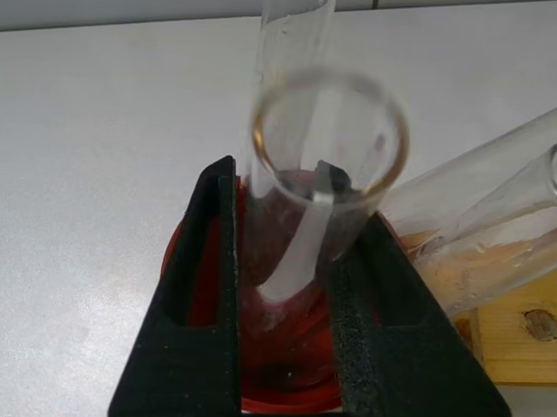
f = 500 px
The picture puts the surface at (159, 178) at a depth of 279 millimetres.
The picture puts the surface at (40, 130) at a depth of 293 millimetres.
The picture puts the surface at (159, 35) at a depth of 314 millimetres.
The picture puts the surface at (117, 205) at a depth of 274 millimetres.
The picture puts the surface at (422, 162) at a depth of 276 millimetres.
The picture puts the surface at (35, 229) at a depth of 271 millimetres.
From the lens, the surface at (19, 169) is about 284 millimetres away.
